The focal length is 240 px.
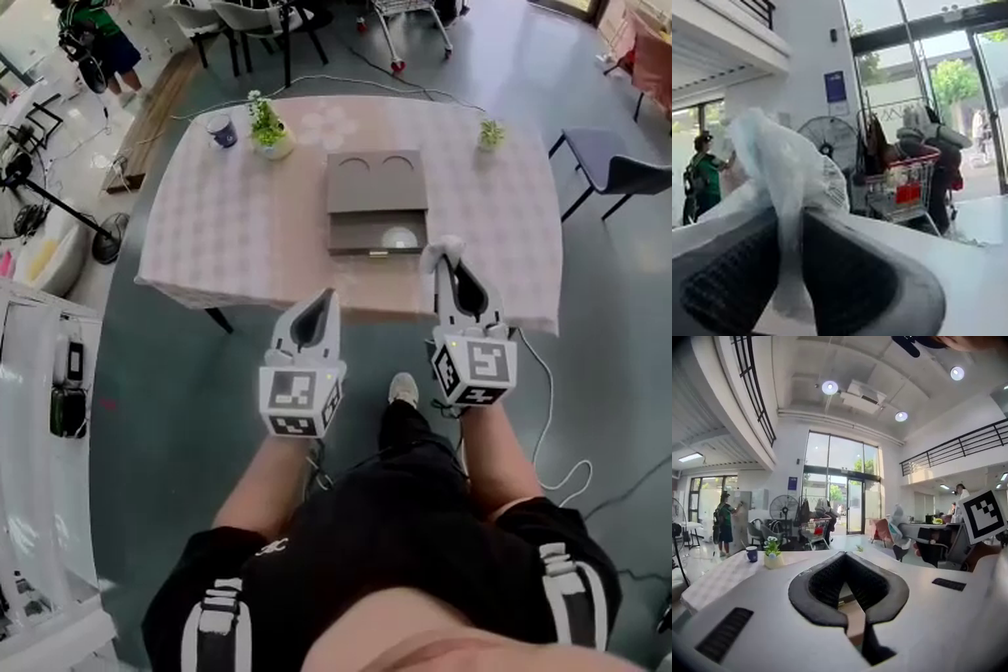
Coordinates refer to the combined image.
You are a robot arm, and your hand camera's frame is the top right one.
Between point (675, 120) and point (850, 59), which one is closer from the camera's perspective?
point (850, 59)

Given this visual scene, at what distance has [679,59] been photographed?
291.5cm

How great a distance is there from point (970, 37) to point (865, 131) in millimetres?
2176

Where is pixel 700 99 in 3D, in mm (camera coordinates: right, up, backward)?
(-2922, 1321, -4449)

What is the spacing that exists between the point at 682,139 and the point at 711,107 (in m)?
1.12

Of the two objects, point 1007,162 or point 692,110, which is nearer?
point 1007,162

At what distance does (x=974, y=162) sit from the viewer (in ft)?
11.54

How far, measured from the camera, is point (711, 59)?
10.536 ft

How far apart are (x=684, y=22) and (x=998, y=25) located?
4.27 meters

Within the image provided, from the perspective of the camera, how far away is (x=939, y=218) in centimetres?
275.6

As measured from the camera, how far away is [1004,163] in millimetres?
3382

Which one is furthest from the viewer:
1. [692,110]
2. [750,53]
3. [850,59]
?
[692,110]

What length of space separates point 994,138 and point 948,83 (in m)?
1.03

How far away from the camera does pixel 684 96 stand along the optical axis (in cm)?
431.5

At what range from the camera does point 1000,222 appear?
2.62 metres

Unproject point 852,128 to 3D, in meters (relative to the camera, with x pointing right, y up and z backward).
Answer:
(0.180, 0.552, -3.493)

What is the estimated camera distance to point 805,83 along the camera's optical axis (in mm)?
3688
